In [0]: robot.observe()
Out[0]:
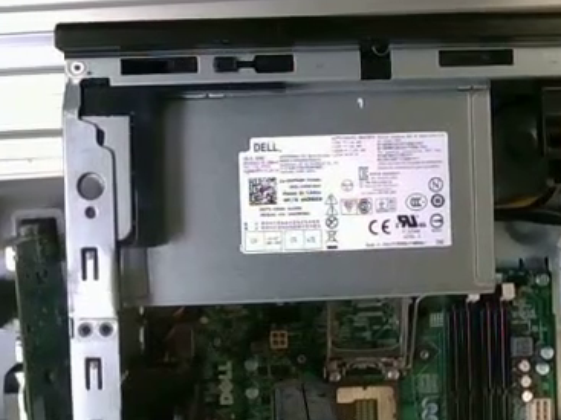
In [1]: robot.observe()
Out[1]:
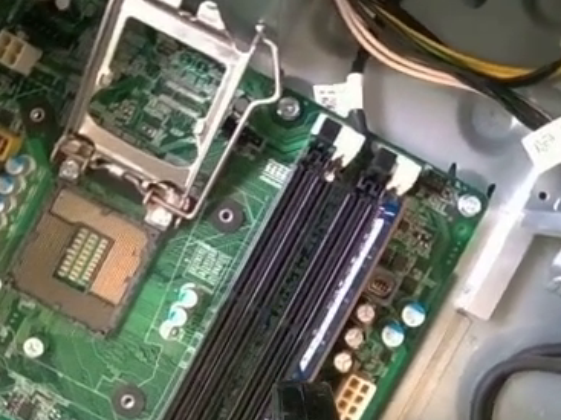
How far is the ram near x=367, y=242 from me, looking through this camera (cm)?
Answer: 19.2 cm
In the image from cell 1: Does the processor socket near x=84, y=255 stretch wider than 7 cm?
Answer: no
